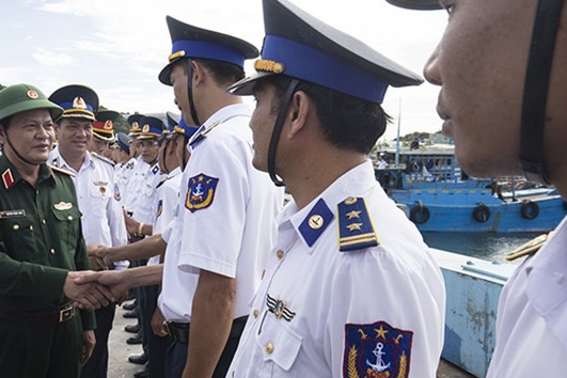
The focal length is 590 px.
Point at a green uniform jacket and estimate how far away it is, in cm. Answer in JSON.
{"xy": [19, 239], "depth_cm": 178.3}
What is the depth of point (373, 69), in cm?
111.2
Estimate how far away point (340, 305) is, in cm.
94.8
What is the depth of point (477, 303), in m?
2.415
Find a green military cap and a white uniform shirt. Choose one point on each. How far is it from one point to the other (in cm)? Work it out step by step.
Green military cap: pixel (17, 106), depth: about 195.4 cm
White uniform shirt: pixel (220, 215), depth: about 139.6 cm
Difference across the image: about 74.2 cm
Depth difference = 195.4 - 139.6 = 55.8 cm
Distance = sqrt(difference across the image^2 + depth difference^2) = sqrt(74.2^2 + 55.8^2) = 92.8 cm
